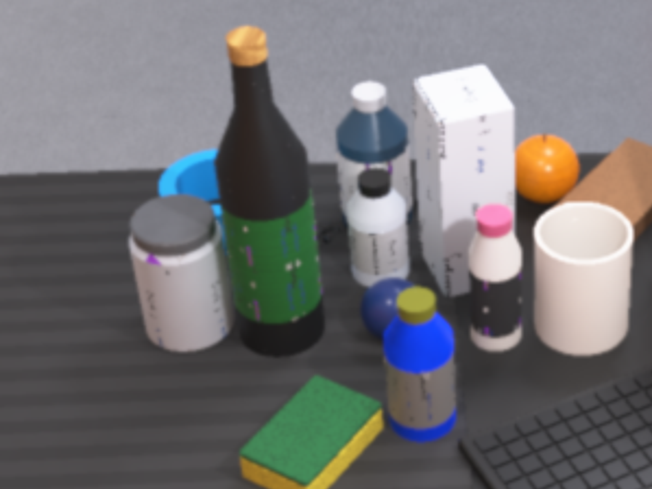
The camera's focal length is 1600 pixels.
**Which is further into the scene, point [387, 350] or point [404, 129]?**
point [404, 129]

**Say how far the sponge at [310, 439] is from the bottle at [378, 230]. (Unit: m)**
0.23

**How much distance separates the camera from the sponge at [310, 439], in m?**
1.28

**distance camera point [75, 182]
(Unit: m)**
1.64

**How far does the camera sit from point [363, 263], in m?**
1.46

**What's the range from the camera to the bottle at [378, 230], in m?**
1.43

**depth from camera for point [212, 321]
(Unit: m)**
1.41

